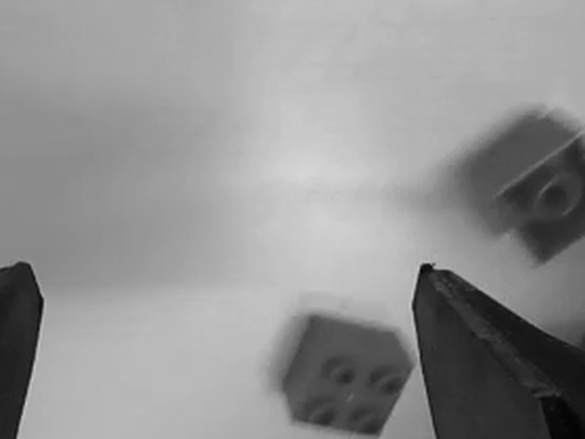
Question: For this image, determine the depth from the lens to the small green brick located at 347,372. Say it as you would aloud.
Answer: Two hundred fifty-seven millimetres.

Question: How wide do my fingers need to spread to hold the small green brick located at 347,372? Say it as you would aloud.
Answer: Thirty-eight millimetres.

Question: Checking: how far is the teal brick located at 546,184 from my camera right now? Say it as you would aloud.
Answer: Two hundred thirty-seven millimetres.

